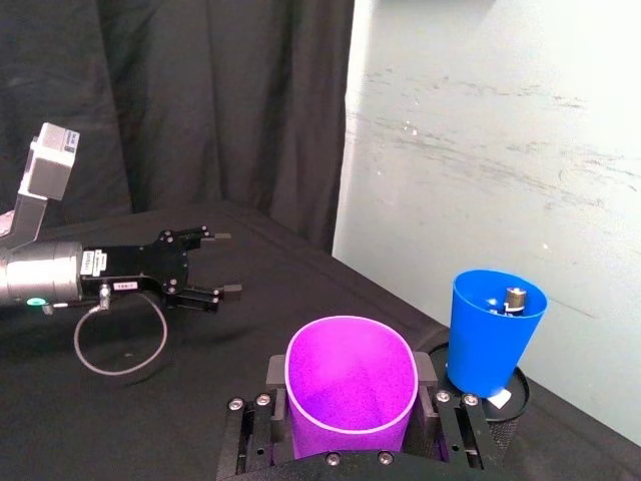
Pixel (584,135) and pixel (395,65): which is further from the camera?
=> pixel (395,65)
Depth reading at pixel (497,305)? [inches] Number only.
=> 12.2
How far is pixel (476,186) from where the picture was taken? [inches] Number only.
=> 30.4
What's the range from the camera to pixel (562,400)? [inches] Number only.
=> 16.8
From where the camera is, is pixel (96,197) the more distant one compared to pixel (394,182)?
=> Nope
Pixel (394,182) to pixel (562,400), how far? [inches] Number only.
=> 23.5
